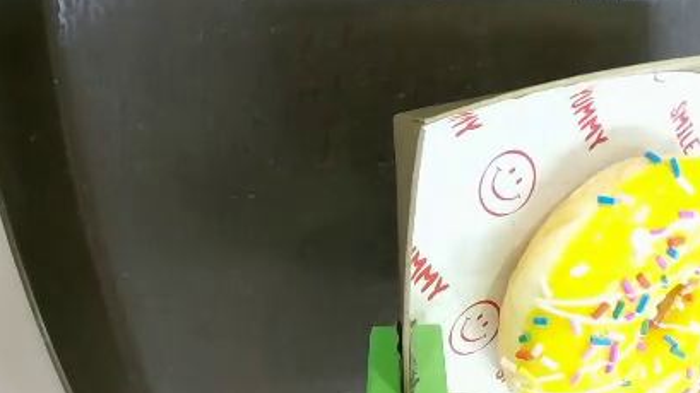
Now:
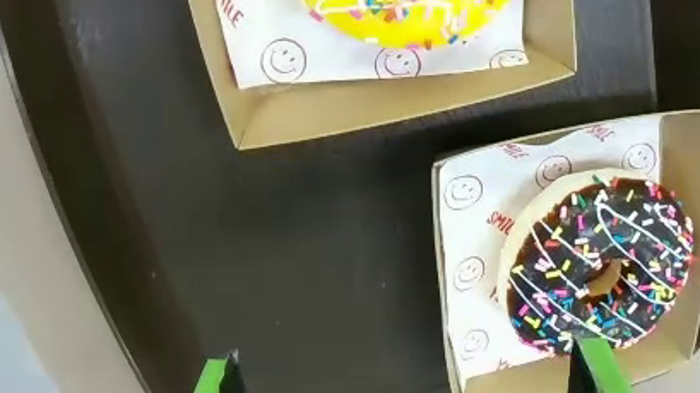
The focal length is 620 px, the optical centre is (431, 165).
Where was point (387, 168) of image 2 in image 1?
hidden
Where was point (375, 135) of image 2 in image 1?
hidden
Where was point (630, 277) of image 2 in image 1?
out of view
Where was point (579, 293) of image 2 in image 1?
out of view
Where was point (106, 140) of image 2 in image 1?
[125, 331]
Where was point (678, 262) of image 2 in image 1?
out of view
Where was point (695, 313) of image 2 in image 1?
out of view
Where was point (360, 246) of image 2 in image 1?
out of view
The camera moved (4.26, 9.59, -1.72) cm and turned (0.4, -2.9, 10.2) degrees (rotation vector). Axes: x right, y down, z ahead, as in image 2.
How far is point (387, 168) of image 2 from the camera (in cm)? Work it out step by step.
Same point in image 1: hidden, so can't triangulate
Depth: about 26.6 cm
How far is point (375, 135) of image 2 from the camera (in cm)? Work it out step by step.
Same point in image 1: hidden, so can't triangulate
Depth: about 25.9 cm
